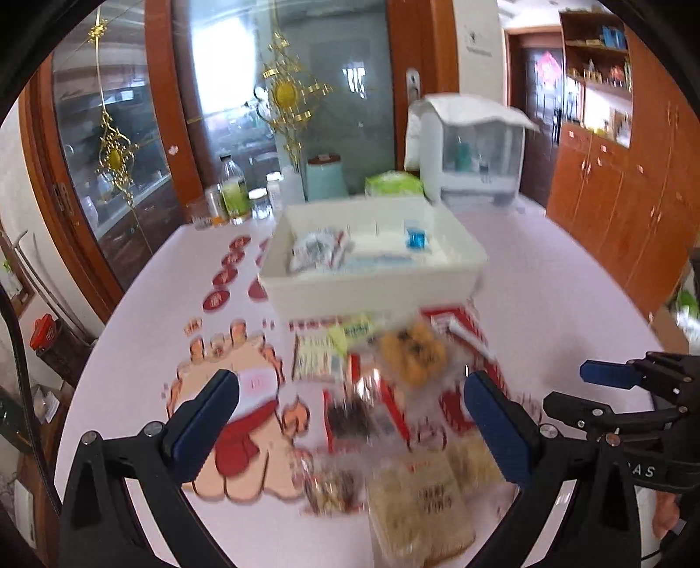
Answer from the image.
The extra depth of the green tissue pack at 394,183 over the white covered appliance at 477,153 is 4.2 inches.
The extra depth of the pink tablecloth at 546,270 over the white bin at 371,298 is 3.0 inches.
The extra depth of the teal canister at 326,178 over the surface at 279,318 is 9.7 inches.
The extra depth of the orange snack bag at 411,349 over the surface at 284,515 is 3.7 inches.
